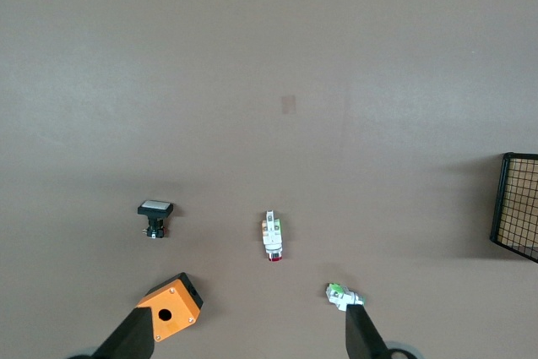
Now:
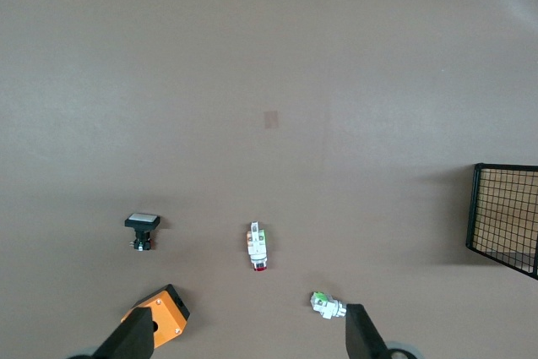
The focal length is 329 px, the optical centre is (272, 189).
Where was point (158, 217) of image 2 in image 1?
[171, 205]
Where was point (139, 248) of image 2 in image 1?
[152, 236]
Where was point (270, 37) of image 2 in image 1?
[289, 16]
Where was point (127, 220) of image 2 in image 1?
[139, 208]
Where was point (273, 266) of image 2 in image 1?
[288, 256]
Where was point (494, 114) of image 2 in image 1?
[528, 100]
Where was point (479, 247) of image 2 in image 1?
[505, 240]
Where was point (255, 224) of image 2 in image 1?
[270, 213]
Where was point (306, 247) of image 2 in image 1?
[322, 238]
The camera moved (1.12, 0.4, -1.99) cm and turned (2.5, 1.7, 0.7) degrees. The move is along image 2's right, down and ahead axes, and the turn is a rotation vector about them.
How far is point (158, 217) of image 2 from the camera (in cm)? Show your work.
In image 1: (171, 205)
Lens distortion: small
With the camera's turn undone = (171, 205) rotated by (-2.5, -1.7, -0.7) degrees = (160, 221)
Parallax in y = 221 - 217 = 4 px, too small to triangulate
Depth: about 57.0 cm
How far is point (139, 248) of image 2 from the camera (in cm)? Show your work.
In image 1: (152, 236)
Lens distortion: small
With the camera's turn undone = (152, 236) rotated by (-2.5, -1.7, -0.7) degrees = (141, 253)
Parallax in y = 253 - 248 = 5 px, too small to triangulate
Depth: about 56.7 cm
